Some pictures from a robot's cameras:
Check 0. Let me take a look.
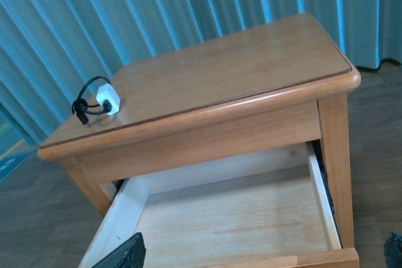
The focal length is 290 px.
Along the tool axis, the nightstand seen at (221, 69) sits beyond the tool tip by 441 mm.
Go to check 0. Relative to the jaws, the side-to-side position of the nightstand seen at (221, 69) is 34 mm to the left.
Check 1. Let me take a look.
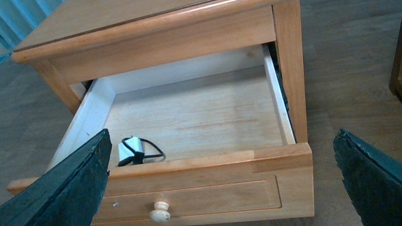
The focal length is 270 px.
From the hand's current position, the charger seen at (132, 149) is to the left.
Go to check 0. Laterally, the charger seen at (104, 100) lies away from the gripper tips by 214 mm to the left.
